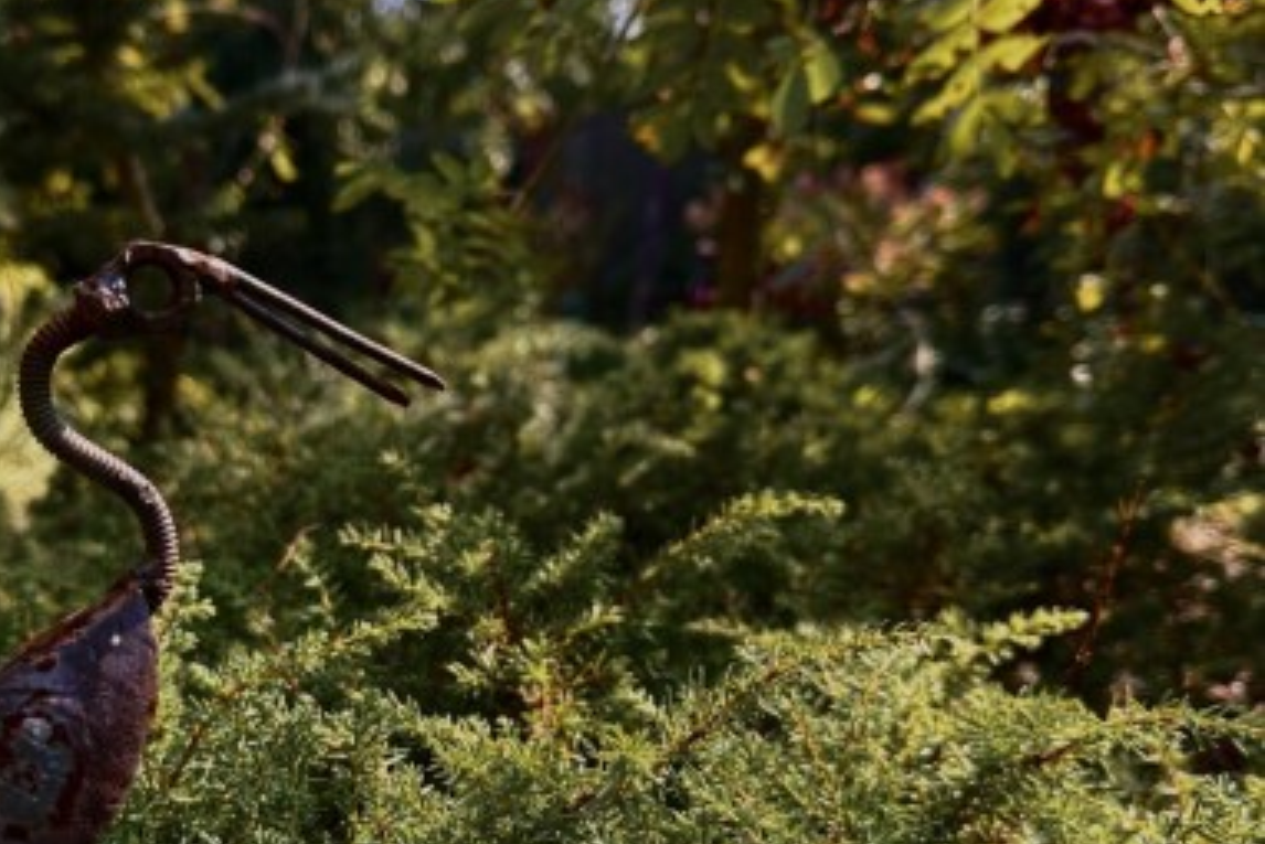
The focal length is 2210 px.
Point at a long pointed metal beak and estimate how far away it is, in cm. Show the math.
Pixel: (286, 319)
Endpoints: (130, 243), (438, 392)
Size in the image = √((438 - 130)² + (392 - 243)²) = 342 px
Actual size ≈ 12.9 cm
Depth = focal length · actual size / size in the image = 2210 · 12.9 / 342 = 83.4 cm
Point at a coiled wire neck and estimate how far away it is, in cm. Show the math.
Pixel: (77, 445)
Endpoints: (54, 316), (160, 604)
Size in the image = √((160 - 54)² + (604 - 316)²) = 307 px
Actual size ≈ 11.0 cm
Depth = focal length · actual size / size in the image = 2210 · 11.0 / 307 = 79.2 cm
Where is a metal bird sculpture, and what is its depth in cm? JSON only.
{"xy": [41, 759], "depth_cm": 73.1}
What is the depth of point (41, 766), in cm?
73.1
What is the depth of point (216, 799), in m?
0.979
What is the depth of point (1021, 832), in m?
0.982
